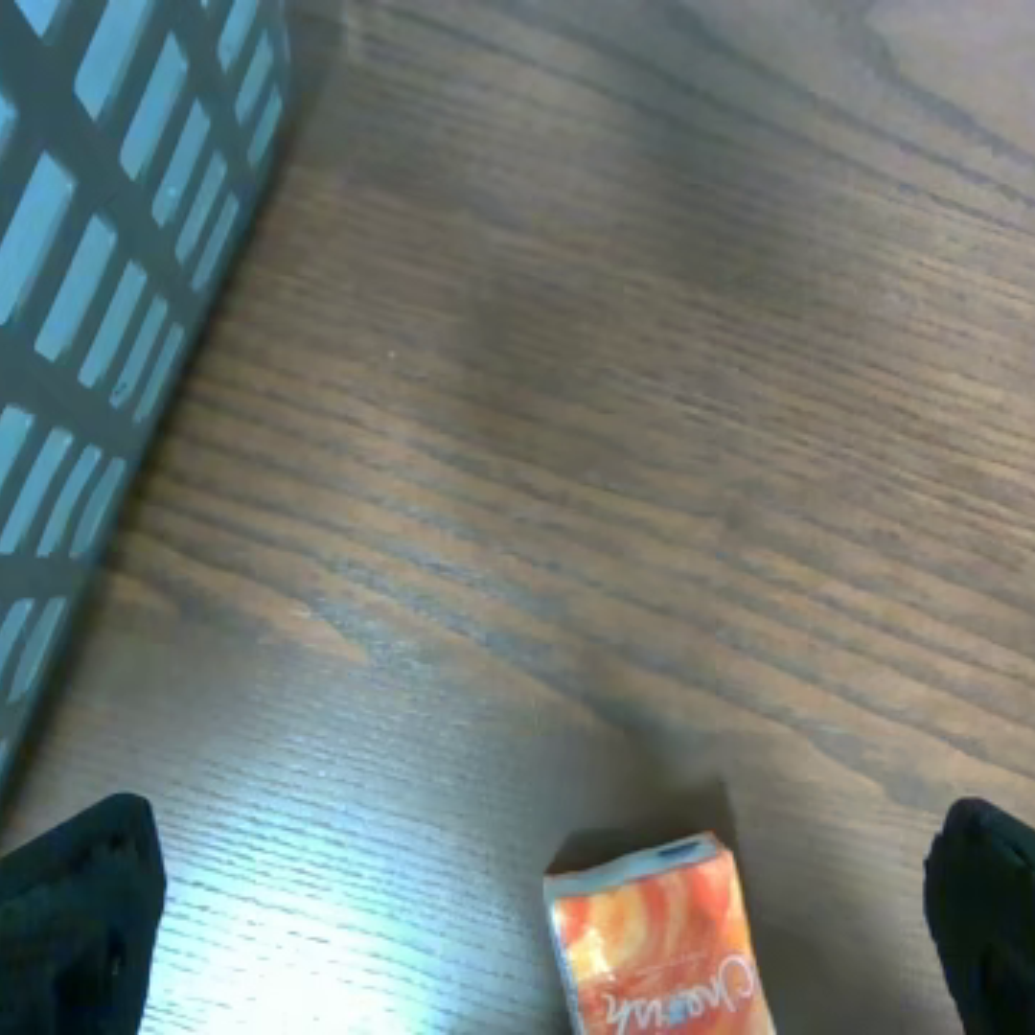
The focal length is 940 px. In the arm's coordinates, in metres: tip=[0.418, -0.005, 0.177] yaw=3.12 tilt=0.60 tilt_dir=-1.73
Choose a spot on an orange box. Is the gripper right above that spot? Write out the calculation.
Orange box: at (651, 921)
Where the gripper would land: (475, 719)
Offset right in the picture ≈ 0.046 m
Offset up in the picture ≈ -0.050 m
Picture right, in the arm's axes = (cos(yaw), sin(yaw)) = (cos(3.12), sin(3.12)) = (-1.000, 0.022)
Picture up, in the arm's axes = (-sin(yaw), cos(yaw)) = (-0.022, -1.000)
Move = offset right · picture right + offset up · picture up = 0.046 · (-1.000, 0.022) + (-0.050) · (-0.022, -1.000) = (-0.045, 0.051) m
New position = tip + move = (0.418, -0.005) + (-0.045, 0.051) = (0.373, 0.046) m
Distance to move = √((-0.045)² + 0.051²) = 0.068 m
Lined up (within 0.02 m)? 0.068 ≥ 0.02, so no
